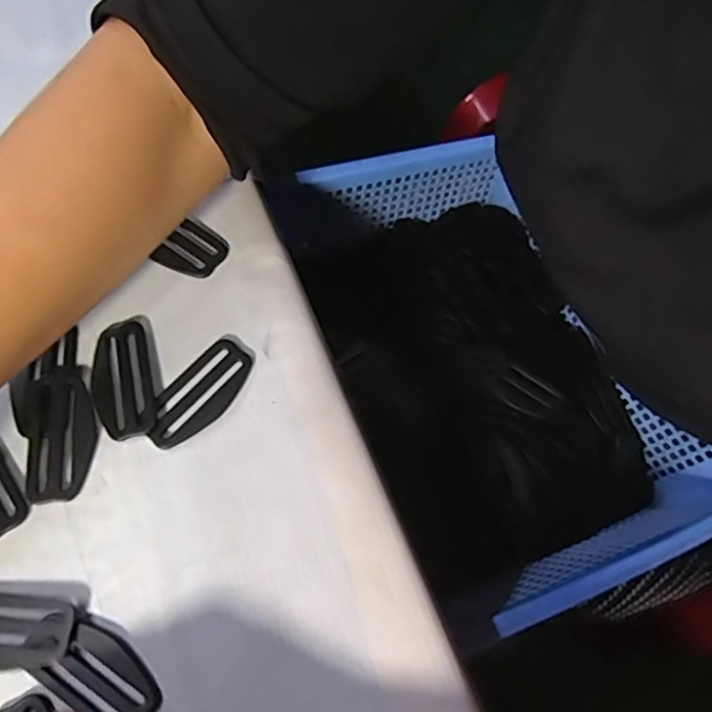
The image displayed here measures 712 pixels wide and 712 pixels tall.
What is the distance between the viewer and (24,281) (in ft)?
0.78

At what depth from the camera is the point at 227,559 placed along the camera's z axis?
0.28 meters

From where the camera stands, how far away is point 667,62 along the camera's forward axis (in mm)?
197

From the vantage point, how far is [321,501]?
0.29m

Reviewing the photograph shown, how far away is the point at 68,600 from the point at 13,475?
0.204ft

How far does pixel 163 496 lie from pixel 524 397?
0.831ft

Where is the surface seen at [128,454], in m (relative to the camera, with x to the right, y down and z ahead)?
(-0.105, 0.045, 0.289)

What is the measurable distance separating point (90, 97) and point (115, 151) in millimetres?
20

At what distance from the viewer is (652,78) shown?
0.20m

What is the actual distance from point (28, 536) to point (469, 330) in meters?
0.30

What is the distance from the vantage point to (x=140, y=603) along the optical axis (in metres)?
0.27

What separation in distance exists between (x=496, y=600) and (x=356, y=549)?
15.1 centimetres

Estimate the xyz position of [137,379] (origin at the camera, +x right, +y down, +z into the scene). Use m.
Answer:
(-0.106, 0.012, 0.303)

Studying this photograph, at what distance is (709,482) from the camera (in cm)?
40.9

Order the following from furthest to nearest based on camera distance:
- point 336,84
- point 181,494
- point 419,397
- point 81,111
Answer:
point 419,397 > point 181,494 > point 336,84 > point 81,111

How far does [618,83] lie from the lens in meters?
0.21

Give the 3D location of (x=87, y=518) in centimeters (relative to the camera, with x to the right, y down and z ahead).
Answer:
(-12.0, 7.3, 27.9)

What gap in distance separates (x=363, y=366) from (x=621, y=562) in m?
0.20

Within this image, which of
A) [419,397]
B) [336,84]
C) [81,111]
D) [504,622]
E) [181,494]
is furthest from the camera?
[419,397]

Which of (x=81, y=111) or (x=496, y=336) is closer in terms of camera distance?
(x=81, y=111)

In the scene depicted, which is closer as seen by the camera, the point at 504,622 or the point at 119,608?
the point at 119,608

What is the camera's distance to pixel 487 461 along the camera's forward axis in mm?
423
